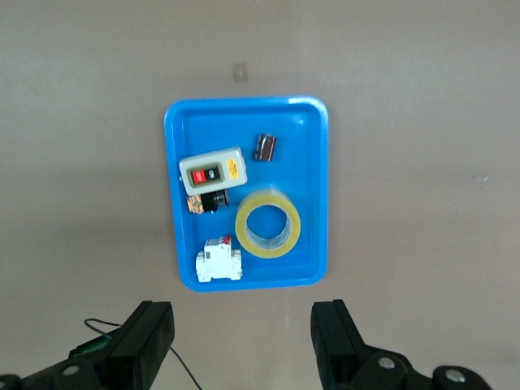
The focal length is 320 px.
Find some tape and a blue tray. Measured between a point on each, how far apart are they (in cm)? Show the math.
Tape: at (266, 248), depth: about 54.3 cm
Blue tray: at (201, 126), depth: about 52.8 cm
Offset in the image plane: about 23.4 cm
Depth offset = 54.3 - 52.8 = 1.5 cm
Distance = sqrt(offset in the image plane^2 + depth offset^2) = sqrt(23.4^2 + 1.5^2) = 23.4 cm
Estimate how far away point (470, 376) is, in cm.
9.2
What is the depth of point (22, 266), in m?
0.566
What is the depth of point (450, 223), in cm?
59.8
